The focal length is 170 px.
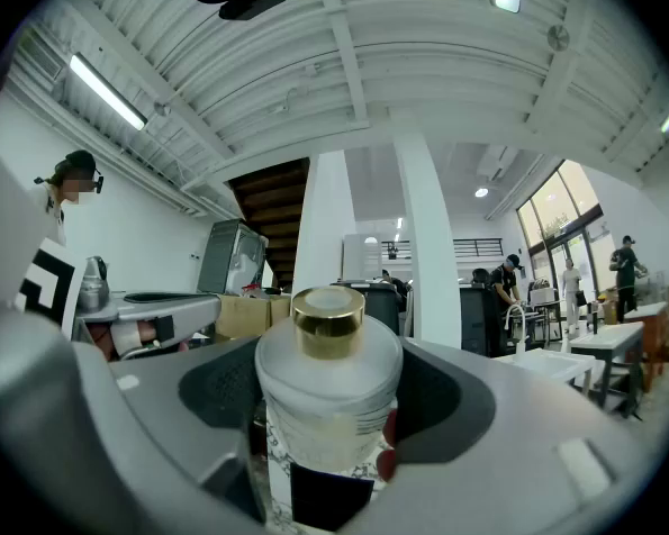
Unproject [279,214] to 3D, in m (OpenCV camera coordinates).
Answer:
(-0.796, -0.766, 2.323)

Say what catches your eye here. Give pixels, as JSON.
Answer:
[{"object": "black label band", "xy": [328, 498]}]

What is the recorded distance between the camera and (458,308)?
2.465 feet

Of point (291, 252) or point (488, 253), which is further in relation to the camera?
point (488, 253)

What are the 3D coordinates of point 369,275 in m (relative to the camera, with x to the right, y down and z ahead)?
(0.450, 0.111, 2.180)

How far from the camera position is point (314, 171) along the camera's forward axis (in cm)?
148.9

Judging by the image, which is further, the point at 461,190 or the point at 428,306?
the point at 461,190

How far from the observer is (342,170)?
2556 mm

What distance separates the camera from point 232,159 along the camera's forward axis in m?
1.573

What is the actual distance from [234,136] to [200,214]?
1717 mm

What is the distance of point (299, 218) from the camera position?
2.370 m

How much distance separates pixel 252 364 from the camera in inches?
2.74

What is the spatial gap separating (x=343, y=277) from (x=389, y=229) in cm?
441.0

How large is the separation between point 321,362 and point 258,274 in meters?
2.100

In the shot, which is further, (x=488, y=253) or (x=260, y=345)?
(x=488, y=253)

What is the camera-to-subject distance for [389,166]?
4450 mm

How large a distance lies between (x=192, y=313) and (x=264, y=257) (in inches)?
83.81

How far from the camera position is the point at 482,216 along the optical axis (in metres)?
4.737
